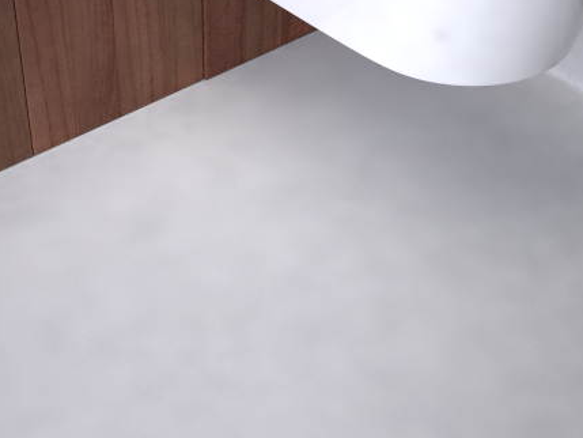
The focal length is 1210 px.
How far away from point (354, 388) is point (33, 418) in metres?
0.37

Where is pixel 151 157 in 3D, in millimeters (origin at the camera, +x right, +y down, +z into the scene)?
(-206, -91, 1760)

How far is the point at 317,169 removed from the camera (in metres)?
1.75

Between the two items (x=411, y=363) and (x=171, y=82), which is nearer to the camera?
(x=411, y=363)

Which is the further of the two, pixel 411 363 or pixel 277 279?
pixel 277 279

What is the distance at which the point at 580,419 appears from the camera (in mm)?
1420

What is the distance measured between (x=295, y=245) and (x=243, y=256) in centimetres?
7

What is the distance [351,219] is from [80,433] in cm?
50

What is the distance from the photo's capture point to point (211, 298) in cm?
155

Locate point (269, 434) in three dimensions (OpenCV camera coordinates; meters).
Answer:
(-0.03, 0.24, 1.39)

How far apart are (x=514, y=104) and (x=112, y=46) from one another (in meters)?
0.63

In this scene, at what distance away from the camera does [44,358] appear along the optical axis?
1.46 m

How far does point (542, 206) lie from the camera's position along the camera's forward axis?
170 cm

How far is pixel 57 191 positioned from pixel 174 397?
1.37ft

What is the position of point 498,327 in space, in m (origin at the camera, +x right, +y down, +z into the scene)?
(0.26, 0.13, 1.53)

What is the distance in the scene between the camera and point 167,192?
1701 millimetres

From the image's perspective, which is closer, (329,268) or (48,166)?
(329,268)

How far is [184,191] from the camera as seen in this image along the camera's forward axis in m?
1.70

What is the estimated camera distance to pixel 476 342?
1505mm

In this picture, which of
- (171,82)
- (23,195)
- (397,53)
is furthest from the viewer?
(171,82)

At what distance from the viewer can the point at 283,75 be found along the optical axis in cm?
193

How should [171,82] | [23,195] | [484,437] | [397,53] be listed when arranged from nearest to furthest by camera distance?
[484,437] < [397,53] < [23,195] < [171,82]

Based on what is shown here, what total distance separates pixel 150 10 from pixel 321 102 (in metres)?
0.31
